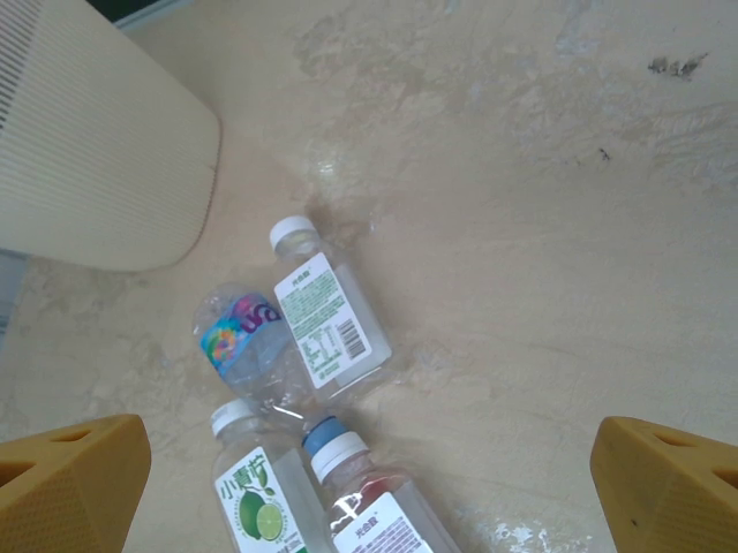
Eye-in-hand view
[request] If the arm was aimed at the blue-capped bottle located at (375, 512) but stopped at the lime-label bottle located at (257, 501), on which side of its target did it miss, right or left?
[reply] Left
[request] Leave the rightmost of the two items and take the other. Which one gets taken, the lime-label bottle located at (257, 501) or the blue-capped bottle located at (375, 512)?
[reply] The lime-label bottle
[request] If detections are sorted by top-left-origin y in ascending order, which comes first, the white-labelled bottle located at (325, 313) or the lime-label bottle located at (257, 501)?
[reply] The white-labelled bottle
[request] With pixel rows counted downward from the top edge, which has the smaller row number, the blue-capped bottle located at (375, 512) or the crushed bottle located at (241, 340)?
[reply] The crushed bottle
